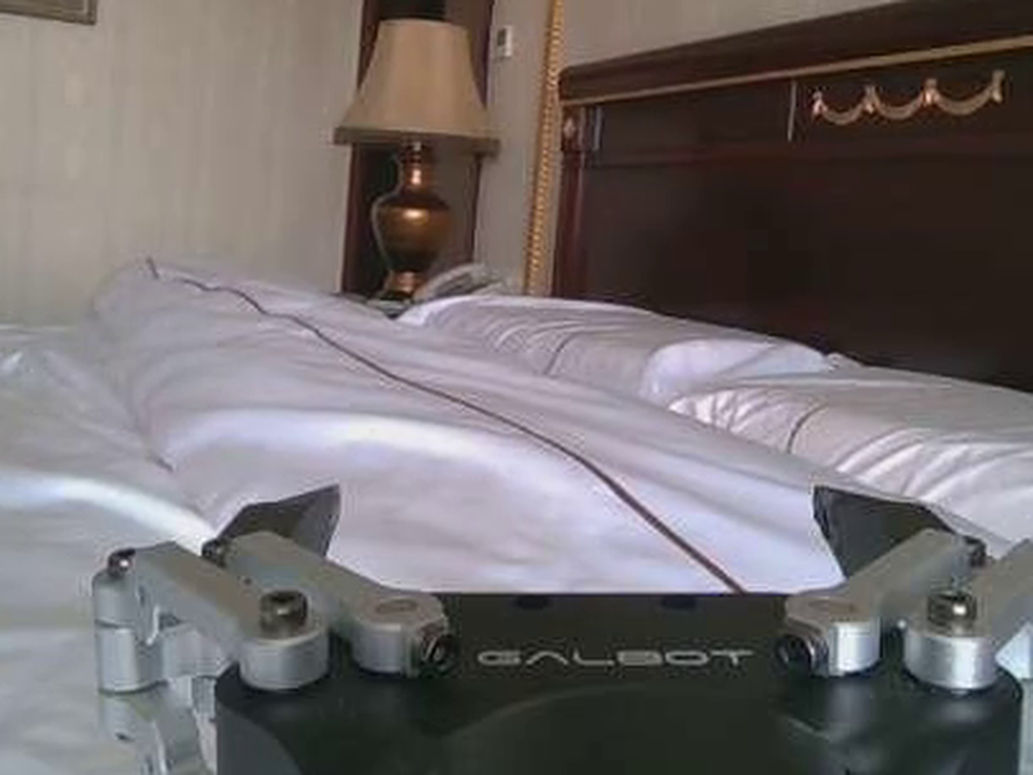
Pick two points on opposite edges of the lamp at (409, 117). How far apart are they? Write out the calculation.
Actual size ≈ 57.7 cm
Edges: (383, 21), (443, 240)
Apparent size = √((443 − 383)² + (240 − 21)²) = 227 px
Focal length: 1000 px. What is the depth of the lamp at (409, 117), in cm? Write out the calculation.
Depth = focal length × actual size / apparent size = 1000 × 57.7 / 227 = 254.2 cm
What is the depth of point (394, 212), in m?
2.53
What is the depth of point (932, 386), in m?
1.12
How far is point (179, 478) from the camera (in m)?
0.72
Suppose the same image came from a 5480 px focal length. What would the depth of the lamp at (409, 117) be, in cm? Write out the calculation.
Depth = focal length × actual size / apparent size = 5480 × 57.7 / 227 = 1392.9 cm
